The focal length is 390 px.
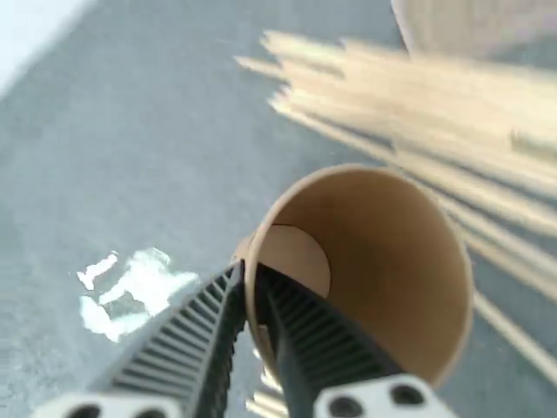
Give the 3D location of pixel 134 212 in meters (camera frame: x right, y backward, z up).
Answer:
(-0.114, -0.314, -0.001)

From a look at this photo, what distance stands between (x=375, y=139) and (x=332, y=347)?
0.633ft

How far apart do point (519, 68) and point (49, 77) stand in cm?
38.3

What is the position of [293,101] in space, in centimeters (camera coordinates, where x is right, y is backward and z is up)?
(1.2, -28.0, 7.8)

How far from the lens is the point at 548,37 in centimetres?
23.5

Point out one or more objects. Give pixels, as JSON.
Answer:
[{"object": "plain brown paper cup", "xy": [384, 260]}]

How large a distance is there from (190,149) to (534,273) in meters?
0.244

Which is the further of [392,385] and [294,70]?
[294,70]

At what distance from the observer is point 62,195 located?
0.341 meters

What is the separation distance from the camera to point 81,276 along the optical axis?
0.320 metres

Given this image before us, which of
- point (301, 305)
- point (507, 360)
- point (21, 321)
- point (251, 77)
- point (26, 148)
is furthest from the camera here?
point (26, 148)

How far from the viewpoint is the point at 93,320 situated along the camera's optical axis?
0.310 meters

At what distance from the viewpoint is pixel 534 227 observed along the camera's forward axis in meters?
0.225

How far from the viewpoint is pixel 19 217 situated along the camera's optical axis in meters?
0.353

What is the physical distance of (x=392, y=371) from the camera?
0.082 metres

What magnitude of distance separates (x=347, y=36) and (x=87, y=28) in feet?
0.795

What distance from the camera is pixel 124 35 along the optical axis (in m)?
0.344

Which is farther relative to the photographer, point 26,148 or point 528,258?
point 26,148
